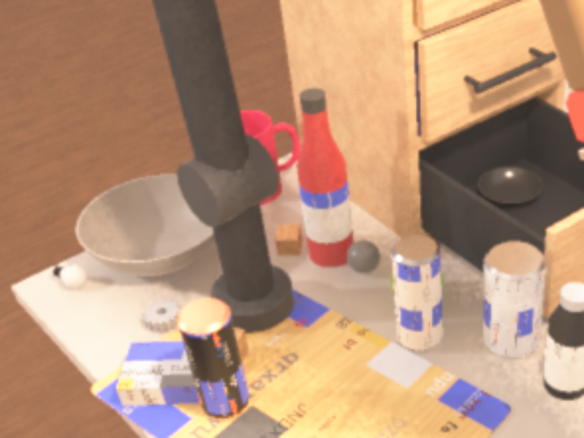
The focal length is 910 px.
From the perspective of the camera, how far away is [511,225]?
102.6cm

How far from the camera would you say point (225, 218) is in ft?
3.272

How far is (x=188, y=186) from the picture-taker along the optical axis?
101.4cm

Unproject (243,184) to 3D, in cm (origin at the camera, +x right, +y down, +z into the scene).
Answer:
(-5.0, -3.6, 99.4)

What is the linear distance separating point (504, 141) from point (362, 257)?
11.38 inches

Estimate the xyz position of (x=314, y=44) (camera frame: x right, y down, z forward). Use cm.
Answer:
(3.1, -22.2, 120.7)

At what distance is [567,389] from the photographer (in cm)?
93.8

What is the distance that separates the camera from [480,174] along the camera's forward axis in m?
1.268

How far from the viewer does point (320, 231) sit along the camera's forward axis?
1152mm

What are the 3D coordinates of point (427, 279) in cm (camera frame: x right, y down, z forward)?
(14.4, 6.4, 97.3)

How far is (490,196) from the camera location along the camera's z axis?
1.233 meters

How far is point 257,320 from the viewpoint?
1.081 metres

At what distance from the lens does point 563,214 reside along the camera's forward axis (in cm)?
119.0
